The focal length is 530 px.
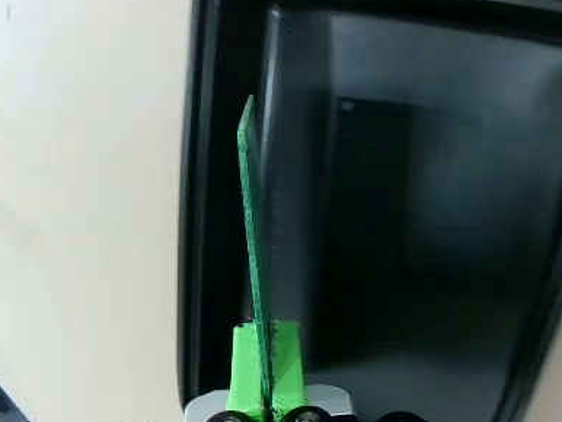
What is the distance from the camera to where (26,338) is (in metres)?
0.424

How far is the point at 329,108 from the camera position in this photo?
179 mm

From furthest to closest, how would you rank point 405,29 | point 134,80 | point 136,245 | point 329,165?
1. point 136,245
2. point 134,80
3. point 329,165
4. point 405,29

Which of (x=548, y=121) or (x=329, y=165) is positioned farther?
(x=329, y=165)

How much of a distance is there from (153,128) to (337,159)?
10.4cm

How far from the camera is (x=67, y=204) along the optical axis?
316 mm

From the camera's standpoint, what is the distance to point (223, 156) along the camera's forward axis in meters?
0.190

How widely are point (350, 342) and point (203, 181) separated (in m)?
0.081

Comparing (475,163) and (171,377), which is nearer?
(475,163)

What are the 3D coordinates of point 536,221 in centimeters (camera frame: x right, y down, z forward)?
(7.3, 0.3, 14.0)

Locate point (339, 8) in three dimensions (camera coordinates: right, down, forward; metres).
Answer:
(0.019, -0.068, 0.167)

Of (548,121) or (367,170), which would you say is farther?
(367,170)

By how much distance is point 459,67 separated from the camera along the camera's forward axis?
5.77 inches

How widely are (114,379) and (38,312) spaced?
0.109 m

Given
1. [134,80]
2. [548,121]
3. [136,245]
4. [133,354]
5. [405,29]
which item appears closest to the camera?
[548,121]

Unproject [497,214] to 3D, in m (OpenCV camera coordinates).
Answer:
(0.064, 0.001, 0.148)

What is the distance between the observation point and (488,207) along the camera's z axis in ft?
0.489

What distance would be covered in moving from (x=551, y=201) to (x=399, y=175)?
50 mm

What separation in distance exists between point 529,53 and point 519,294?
7.1 cm

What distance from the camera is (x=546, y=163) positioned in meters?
0.135

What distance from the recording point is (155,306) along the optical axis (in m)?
0.273

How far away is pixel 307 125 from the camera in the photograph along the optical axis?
0.186m

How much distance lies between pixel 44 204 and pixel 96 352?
0.107m
